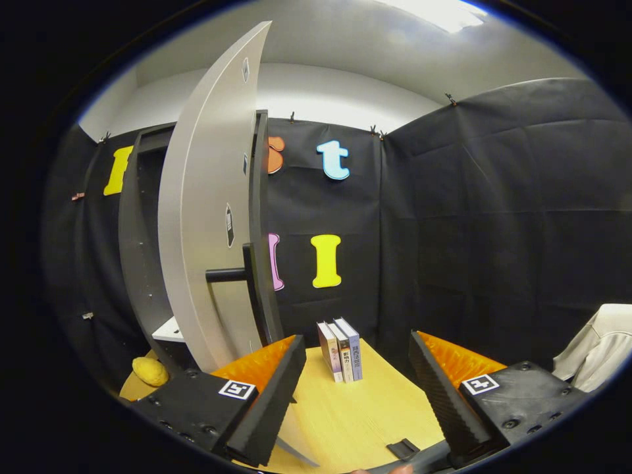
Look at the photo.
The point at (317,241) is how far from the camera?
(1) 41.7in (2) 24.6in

(1) 41.7in

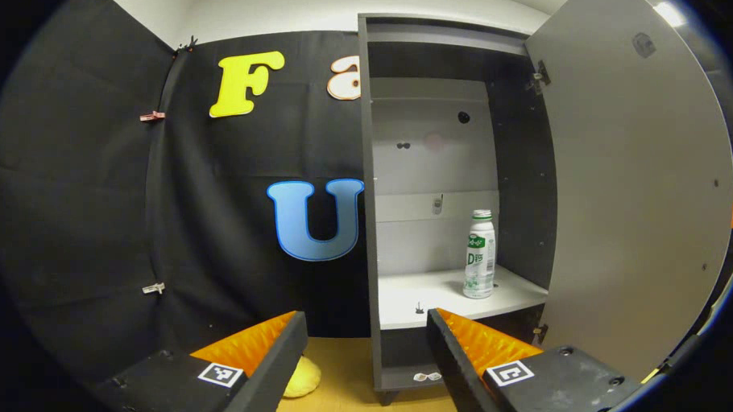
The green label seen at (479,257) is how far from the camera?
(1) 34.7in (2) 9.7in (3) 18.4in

(3) 18.4in

